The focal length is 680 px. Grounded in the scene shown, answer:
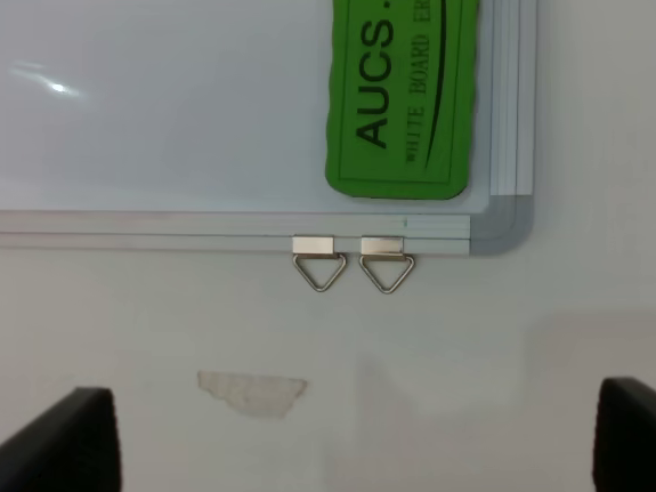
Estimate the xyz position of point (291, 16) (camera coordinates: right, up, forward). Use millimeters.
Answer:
(-16, 102, 307)

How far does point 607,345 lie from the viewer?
289mm

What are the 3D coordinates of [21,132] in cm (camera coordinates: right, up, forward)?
(-14.9, 5.5, 33.7)

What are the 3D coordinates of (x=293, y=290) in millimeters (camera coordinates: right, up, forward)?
(-16, -20, 315)

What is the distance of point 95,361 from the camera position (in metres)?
0.339

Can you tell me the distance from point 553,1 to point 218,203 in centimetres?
16.9

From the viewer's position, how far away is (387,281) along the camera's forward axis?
0.306m

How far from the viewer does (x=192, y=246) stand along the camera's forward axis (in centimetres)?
32.2

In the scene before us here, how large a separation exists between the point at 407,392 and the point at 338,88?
0.136 meters

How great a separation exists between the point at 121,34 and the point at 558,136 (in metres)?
0.203

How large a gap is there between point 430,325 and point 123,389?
6.00 inches

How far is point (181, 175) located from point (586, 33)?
18.6cm

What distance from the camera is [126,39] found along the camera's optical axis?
0.324 metres

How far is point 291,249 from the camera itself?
0.311 metres

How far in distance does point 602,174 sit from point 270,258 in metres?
0.148

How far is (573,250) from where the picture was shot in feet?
0.952

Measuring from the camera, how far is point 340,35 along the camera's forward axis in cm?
28.3

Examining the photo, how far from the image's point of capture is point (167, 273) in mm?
327
